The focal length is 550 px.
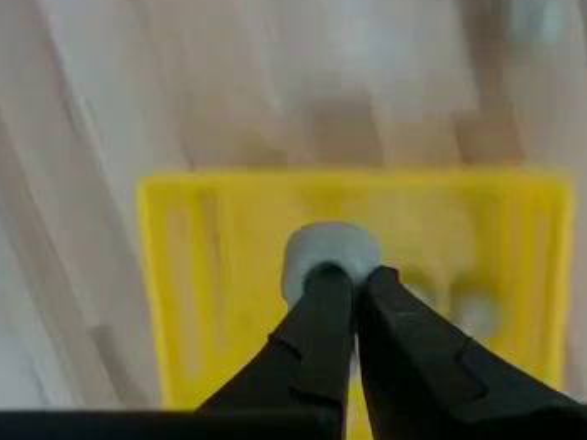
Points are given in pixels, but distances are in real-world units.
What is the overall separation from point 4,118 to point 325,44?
0.543 feet

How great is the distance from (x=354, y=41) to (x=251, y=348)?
15.2 cm

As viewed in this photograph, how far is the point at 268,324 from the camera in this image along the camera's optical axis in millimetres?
267

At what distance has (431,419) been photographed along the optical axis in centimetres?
6.4

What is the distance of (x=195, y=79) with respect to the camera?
0.245 m

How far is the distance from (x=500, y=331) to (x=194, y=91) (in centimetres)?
17.0

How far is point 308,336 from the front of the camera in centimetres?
7.5

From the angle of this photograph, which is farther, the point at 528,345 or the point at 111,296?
the point at 111,296

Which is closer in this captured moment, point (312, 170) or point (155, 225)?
point (155, 225)

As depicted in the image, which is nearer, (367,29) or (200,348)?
(367,29)

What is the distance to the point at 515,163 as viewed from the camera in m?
0.222

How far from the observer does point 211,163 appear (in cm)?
25.5

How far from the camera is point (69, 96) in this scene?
262mm

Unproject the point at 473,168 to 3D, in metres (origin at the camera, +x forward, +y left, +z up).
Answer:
(0.227, -0.076, 0.022)

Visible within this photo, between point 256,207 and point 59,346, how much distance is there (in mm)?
146

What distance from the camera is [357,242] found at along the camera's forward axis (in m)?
0.107

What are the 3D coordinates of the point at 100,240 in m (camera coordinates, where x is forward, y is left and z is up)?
(0.281, 0.098, -0.010)

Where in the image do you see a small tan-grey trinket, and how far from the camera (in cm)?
[328,257], 10.6 cm
